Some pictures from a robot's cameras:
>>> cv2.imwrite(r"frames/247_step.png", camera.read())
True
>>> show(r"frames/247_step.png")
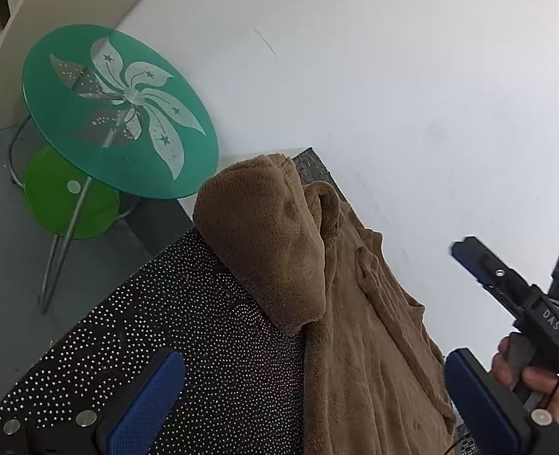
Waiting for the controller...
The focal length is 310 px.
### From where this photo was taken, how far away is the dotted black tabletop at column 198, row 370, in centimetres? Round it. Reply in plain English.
The camera is 15cm from the dotted black tabletop at column 198, row 370.

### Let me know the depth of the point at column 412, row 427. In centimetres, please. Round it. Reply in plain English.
About 33cm.

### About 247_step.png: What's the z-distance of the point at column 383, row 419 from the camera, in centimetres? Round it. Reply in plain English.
Approximately 28cm.

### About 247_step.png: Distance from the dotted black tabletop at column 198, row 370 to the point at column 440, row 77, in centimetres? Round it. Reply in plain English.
Around 73cm.

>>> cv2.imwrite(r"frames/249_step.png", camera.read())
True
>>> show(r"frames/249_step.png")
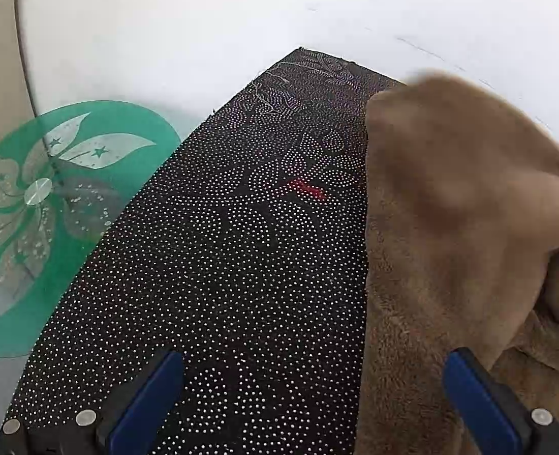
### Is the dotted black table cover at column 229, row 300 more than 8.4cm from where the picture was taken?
Yes

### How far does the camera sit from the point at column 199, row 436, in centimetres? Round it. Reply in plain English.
10cm from the camera.

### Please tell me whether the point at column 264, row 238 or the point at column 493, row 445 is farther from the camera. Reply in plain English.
The point at column 264, row 238 is deeper.

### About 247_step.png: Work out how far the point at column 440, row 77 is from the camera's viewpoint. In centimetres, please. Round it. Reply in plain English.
Roughly 58cm from the viewpoint.

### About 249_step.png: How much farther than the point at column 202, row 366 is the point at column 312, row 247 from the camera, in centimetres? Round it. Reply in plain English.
That's about 5cm.

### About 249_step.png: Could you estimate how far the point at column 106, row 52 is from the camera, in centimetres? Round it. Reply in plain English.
That's 42cm.

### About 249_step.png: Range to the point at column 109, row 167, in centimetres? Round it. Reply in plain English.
Around 39cm.

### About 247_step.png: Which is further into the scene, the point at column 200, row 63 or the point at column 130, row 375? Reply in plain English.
The point at column 200, row 63 is further.

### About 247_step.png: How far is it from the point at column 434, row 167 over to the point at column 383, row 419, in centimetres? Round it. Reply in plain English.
It's about 59cm.

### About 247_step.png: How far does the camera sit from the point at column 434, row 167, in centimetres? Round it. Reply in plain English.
It's 67cm away.

